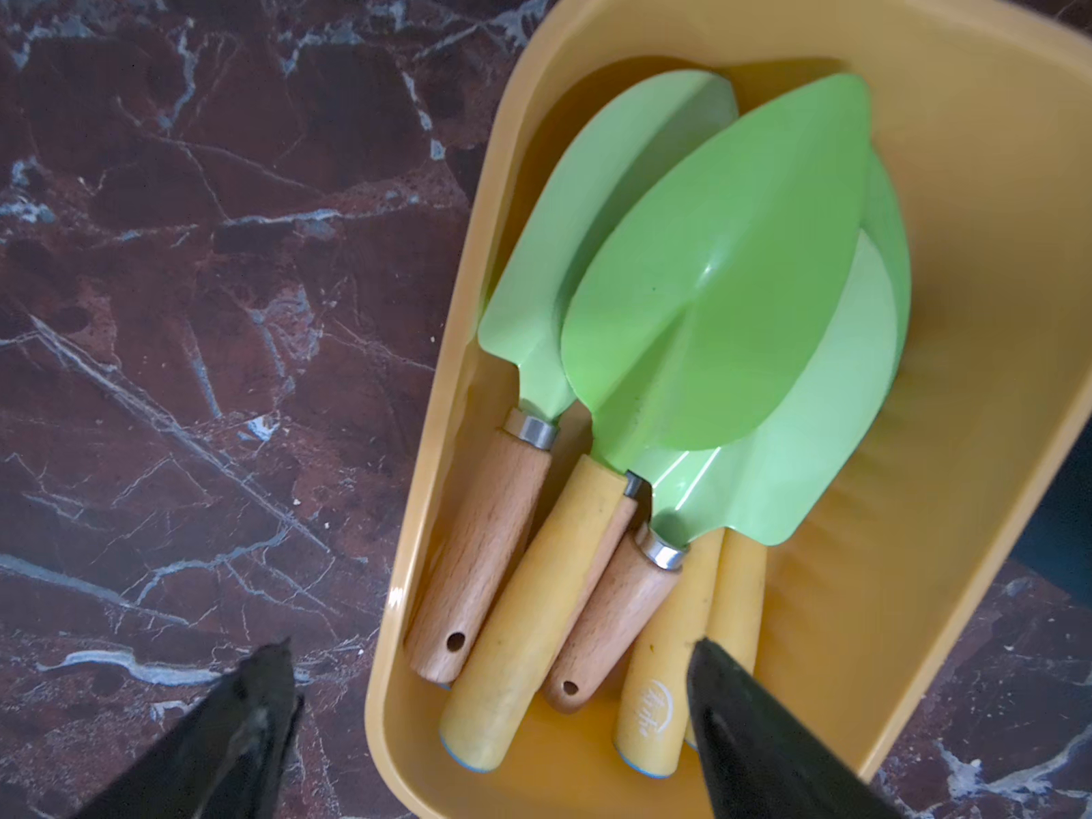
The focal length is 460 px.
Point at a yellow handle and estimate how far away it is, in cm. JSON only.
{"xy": [656, 709], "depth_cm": 16.9}
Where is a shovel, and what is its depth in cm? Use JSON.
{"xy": [674, 109], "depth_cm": 12.2}
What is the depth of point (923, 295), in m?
0.151
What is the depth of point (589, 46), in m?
0.110
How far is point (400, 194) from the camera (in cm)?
16.6
